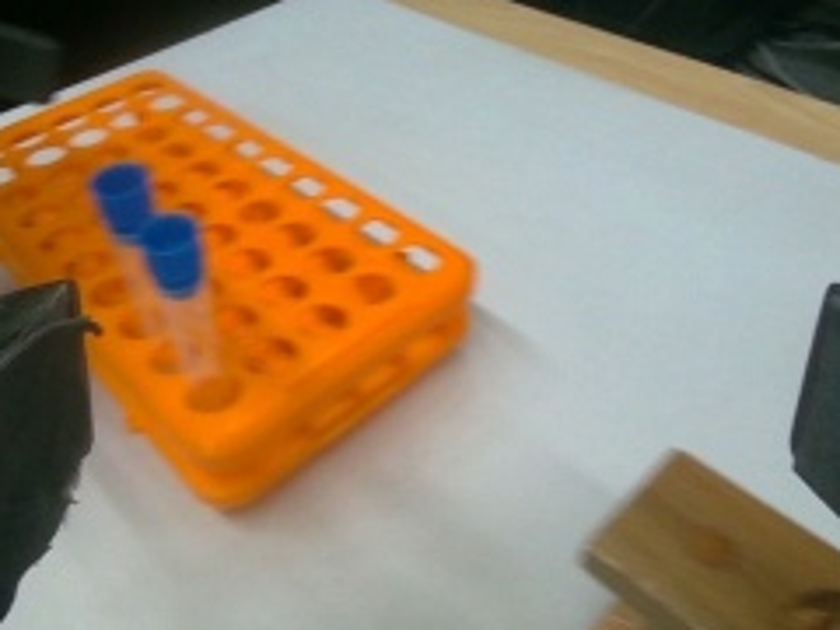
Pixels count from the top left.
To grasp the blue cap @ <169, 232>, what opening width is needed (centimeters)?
1.4 cm
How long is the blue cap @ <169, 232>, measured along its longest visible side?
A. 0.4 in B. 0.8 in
B
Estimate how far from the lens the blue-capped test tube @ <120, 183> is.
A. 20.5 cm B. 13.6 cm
A
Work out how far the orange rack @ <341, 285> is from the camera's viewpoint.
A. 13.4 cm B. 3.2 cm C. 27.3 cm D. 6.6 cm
C
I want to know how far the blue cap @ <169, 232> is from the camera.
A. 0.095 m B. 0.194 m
B
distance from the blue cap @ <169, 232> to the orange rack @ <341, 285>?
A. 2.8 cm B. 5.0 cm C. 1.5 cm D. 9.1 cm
D
